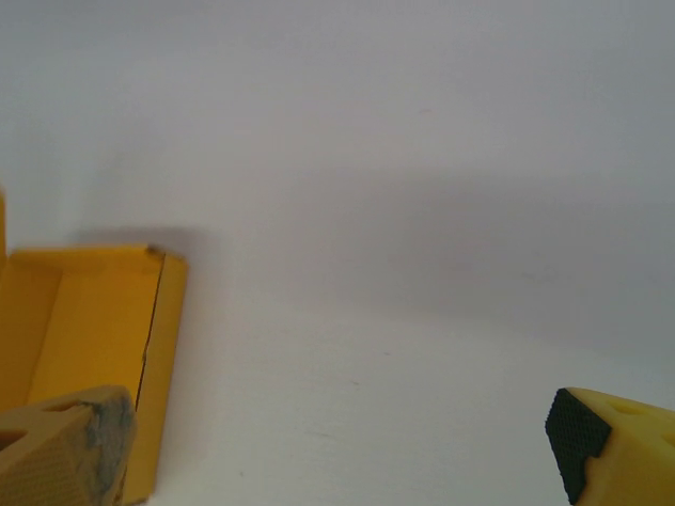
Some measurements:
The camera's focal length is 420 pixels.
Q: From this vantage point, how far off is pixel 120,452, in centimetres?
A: around 9.0 cm
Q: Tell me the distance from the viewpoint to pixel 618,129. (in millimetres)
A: around 273 mm
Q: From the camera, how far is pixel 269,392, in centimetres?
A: around 25.5 cm
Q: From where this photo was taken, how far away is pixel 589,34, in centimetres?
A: around 30.1 cm
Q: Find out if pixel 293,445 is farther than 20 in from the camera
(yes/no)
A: no
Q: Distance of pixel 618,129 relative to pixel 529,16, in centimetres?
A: around 11.5 cm
